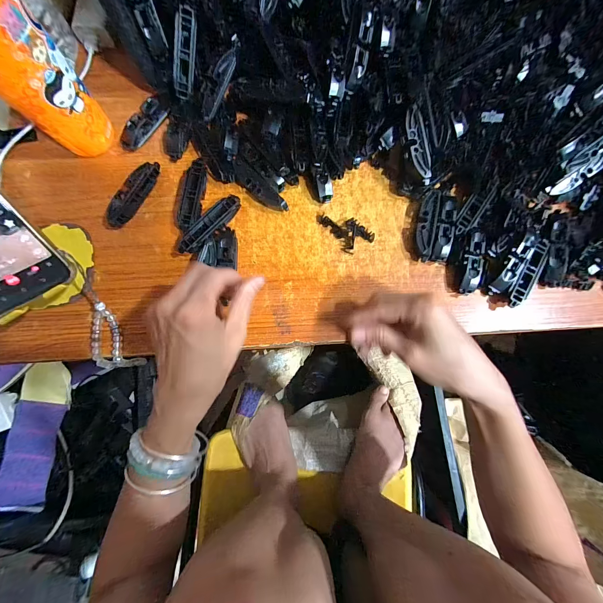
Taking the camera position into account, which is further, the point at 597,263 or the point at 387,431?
the point at 387,431

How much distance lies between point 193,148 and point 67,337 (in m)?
0.248

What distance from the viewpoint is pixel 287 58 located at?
0.957ft

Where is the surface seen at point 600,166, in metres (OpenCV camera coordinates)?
(0.315, -0.142, 0.296)

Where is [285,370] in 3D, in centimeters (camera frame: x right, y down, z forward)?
(-3.1, 13.2, 53.4)

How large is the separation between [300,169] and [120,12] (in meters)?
0.205

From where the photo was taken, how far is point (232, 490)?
0.451 meters

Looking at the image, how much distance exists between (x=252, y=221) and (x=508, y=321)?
32.4 cm

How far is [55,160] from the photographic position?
32.7 cm

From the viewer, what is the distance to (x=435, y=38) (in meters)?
0.302

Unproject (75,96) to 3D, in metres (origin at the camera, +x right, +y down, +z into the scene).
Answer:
(-0.215, -0.195, 0.268)

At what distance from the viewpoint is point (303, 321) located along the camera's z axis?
0.296 m

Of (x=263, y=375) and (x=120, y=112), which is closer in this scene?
(x=120, y=112)

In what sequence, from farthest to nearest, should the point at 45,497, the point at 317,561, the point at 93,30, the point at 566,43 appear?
1. the point at 45,497
2. the point at 93,30
3. the point at 566,43
4. the point at 317,561

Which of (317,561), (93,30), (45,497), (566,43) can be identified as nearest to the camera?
(317,561)

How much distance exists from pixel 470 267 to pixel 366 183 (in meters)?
0.146

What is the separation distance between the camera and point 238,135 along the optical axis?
12.19 inches

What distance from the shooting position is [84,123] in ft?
0.946

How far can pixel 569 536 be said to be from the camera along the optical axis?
0.240 metres

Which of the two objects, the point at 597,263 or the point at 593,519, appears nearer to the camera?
the point at 597,263

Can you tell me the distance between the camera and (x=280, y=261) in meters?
0.307

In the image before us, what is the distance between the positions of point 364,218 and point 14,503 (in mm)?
855

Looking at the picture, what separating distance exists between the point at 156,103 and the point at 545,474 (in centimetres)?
53.1
